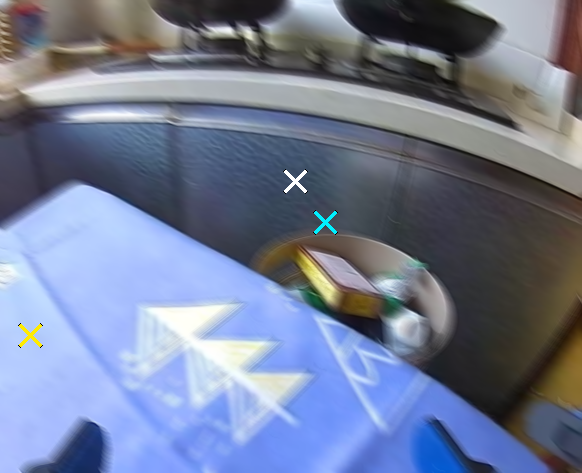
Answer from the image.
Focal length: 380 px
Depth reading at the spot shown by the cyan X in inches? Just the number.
23.8
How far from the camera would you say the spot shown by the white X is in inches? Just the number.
23.0
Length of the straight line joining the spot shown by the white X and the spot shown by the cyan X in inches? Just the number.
3.2
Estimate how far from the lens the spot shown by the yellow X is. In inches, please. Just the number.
9.7
